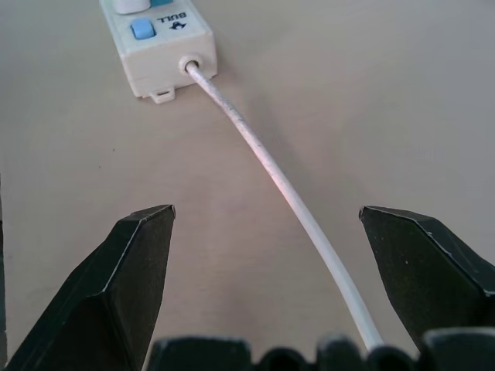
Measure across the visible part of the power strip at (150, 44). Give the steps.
True size ≈ 5.5 cm
Edges: (120, 56), (206, 24)
Size in pixels = √((206 − 120)² + (56 − 24)²) = 92 px
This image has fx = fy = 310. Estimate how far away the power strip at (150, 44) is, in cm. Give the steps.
Distance from the camera = focal length × true size / size in pixels = 310 × 5.5 / 92 = 18.5 cm
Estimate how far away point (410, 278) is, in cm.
7.5
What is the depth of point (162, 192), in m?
0.158
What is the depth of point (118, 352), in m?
0.063
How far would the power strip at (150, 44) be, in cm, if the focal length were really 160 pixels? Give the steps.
Distance from the camera = focal length × true size / size in pixels = 160 × 5.5 / 92 = 9.6 cm
